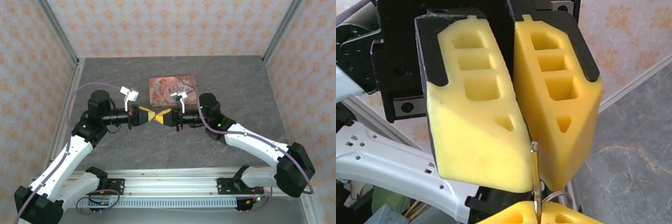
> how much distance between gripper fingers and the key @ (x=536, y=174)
Around 0.6 in
